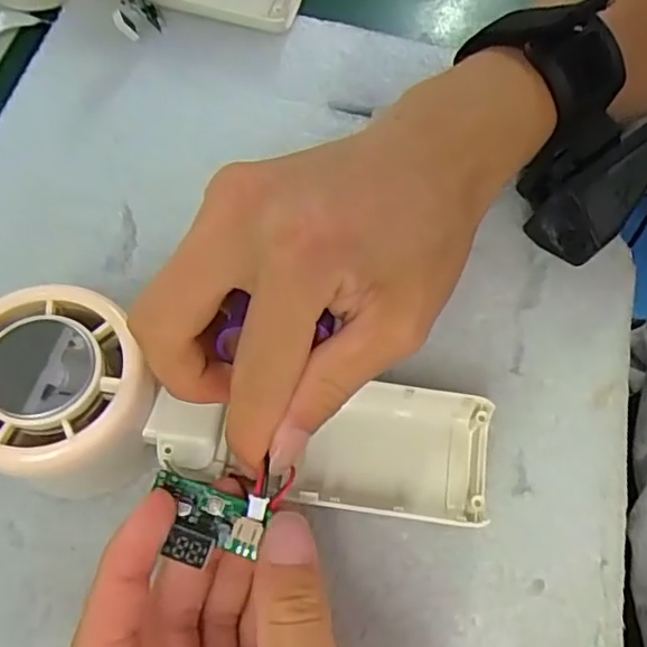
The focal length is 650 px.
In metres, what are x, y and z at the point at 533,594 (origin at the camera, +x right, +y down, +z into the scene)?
(0.070, 0.090, 0.215)

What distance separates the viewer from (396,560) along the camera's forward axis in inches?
8.70

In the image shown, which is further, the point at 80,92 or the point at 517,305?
the point at 80,92

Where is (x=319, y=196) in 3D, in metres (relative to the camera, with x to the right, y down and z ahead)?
(-0.001, -0.034, 0.174)

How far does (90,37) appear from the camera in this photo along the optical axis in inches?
12.29

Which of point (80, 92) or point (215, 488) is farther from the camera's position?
point (80, 92)

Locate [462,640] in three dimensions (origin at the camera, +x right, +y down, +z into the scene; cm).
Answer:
(4.5, 10.2, 21.0)

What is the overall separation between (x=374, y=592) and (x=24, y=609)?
112 millimetres

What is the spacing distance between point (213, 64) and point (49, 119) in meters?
0.077

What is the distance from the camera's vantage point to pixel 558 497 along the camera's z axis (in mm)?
228

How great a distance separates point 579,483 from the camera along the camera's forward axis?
23.0cm

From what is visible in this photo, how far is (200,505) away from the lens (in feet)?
0.639

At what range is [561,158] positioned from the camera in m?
0.245

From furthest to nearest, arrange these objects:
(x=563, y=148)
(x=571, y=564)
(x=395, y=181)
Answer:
(x=563, y=148) > (x=571, y=564) > (x=395, y=181)

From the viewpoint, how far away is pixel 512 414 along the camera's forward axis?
9.36 inches

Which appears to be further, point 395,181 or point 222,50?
point 222,50

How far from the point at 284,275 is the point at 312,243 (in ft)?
0.036

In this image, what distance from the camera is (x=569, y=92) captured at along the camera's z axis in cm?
22.9

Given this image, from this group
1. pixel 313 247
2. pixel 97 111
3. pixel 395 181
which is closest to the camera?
pixel 313 247

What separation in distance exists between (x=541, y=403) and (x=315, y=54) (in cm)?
19.0

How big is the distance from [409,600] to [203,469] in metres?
0.080

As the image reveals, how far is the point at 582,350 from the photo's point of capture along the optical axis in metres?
0.248

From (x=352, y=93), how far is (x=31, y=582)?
23.2cm
